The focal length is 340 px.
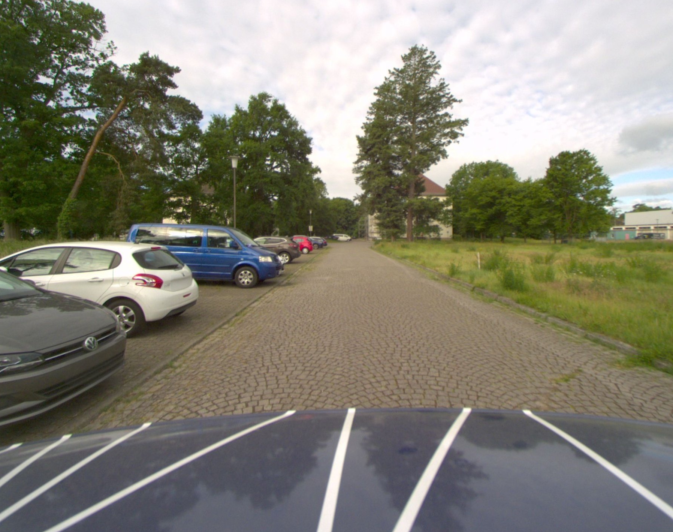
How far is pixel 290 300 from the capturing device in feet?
30.2

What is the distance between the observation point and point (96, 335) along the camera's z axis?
12.0 feet

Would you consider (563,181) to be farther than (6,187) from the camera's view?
Yes

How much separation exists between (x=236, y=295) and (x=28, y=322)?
6.77 m

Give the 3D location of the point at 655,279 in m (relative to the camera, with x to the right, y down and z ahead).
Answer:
(9.74, 0.42, 9.95)

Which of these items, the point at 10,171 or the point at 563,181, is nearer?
the point at 10,171

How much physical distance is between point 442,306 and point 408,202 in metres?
39.5

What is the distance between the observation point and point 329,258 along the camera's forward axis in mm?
24549

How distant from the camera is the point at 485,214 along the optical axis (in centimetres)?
5369

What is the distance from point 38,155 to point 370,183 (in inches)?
1474

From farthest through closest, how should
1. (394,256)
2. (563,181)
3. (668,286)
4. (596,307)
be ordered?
1. (563,181)
2. (394,256)
3. (668,286)
4. (596,307)

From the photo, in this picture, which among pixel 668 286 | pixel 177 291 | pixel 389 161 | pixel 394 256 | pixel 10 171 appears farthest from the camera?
pixel 389 161

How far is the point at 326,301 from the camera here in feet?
28.7

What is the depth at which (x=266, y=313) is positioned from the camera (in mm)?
7936

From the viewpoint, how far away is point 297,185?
216 feet

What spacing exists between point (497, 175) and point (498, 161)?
263 inches

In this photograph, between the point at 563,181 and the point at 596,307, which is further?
the point at 563,181

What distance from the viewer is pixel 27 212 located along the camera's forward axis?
31.0m

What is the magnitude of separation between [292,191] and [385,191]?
16346mm

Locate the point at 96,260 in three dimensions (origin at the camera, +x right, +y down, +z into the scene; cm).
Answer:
(-374, -10, 557)

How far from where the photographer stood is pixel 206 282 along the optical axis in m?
10.7

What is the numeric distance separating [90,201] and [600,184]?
53235 mm

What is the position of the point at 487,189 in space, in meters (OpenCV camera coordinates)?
(24.36, -12.17, 52.65)
